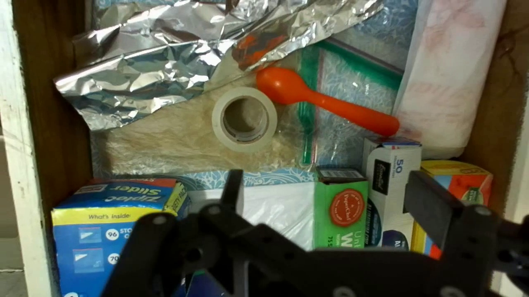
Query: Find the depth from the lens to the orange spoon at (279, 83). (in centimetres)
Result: 30.4
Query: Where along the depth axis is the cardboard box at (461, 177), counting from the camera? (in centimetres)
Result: 28.2
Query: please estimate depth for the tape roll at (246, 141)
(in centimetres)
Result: 28.3
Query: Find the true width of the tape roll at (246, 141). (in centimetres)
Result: 5.8
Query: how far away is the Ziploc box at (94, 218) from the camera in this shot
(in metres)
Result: 0.260
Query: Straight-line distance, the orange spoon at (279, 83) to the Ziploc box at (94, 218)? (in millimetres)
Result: 209
